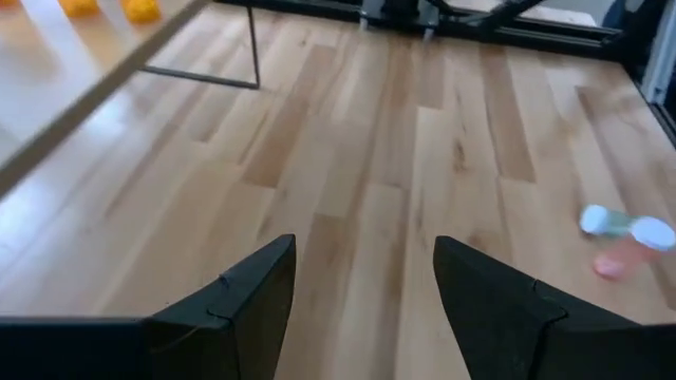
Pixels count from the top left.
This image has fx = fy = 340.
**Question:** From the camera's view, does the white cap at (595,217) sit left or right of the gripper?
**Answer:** right

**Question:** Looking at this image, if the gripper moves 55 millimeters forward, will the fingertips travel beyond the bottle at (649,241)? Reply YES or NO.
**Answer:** NO

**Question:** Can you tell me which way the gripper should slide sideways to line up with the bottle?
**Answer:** right

